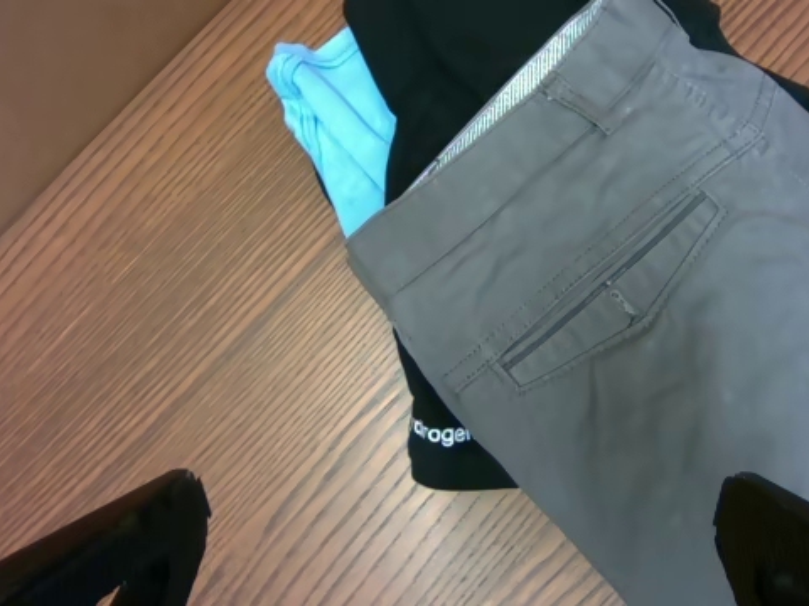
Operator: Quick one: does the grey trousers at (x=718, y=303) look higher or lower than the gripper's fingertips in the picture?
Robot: higher
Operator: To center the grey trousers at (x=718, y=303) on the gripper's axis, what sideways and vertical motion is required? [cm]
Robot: 11.8 cm right; 3.4 cm down
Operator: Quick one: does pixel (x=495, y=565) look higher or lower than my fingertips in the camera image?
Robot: lower
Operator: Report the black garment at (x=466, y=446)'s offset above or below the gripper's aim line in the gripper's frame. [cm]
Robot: 11.5 cm down
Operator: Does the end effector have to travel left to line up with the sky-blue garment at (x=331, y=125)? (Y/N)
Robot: Y
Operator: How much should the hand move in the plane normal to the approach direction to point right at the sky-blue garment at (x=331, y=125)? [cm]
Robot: 7.8 cm left; 3.2 cm up
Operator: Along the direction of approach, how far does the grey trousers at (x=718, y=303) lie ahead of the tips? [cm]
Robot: about 15.7 cm
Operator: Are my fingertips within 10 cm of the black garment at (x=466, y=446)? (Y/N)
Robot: N
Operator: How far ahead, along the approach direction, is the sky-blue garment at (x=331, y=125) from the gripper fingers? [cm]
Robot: about 26.1 cm
